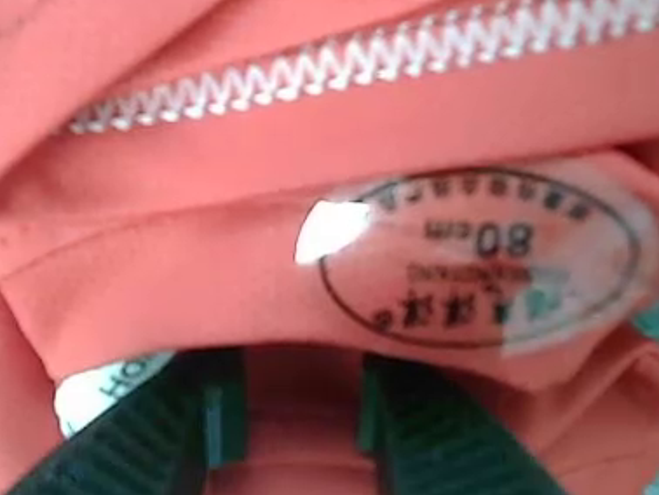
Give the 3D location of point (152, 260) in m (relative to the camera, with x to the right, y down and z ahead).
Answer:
(-0.023, 0.002, 0.101)

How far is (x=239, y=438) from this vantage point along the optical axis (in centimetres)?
12.1

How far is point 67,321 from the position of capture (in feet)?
0.348

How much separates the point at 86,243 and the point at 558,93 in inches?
2.35

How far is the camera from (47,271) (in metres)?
0.102

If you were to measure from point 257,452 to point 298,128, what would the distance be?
6.0 cm

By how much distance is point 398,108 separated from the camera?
0.087 metres

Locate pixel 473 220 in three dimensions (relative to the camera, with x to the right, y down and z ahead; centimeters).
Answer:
(1.7, -0.3, 9.3)

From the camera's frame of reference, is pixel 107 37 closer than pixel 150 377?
Yes

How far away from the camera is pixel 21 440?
119 mm

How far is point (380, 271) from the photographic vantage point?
9.6 cm

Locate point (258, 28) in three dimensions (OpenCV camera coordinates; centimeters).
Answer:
(-0.8, -2.4, 8.6)

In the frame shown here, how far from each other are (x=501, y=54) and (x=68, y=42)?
0.151 ft

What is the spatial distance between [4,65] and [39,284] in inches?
1.22

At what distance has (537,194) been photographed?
92mm

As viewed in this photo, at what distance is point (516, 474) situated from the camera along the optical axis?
10.0cm

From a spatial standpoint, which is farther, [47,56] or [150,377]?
[150,377]

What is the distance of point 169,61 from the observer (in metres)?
0.087

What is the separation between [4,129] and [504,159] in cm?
5.5

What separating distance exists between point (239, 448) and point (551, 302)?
2.05 inches
